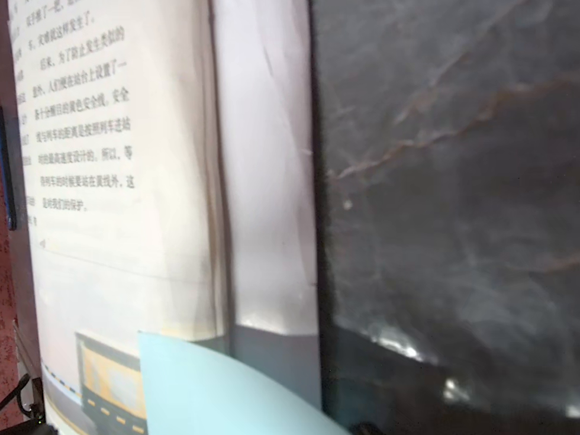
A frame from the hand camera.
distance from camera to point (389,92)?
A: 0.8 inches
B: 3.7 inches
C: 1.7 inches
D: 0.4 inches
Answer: B
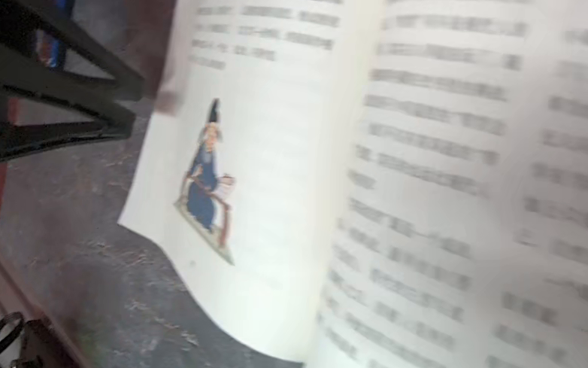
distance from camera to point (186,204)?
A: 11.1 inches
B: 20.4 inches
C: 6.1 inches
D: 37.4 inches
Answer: A
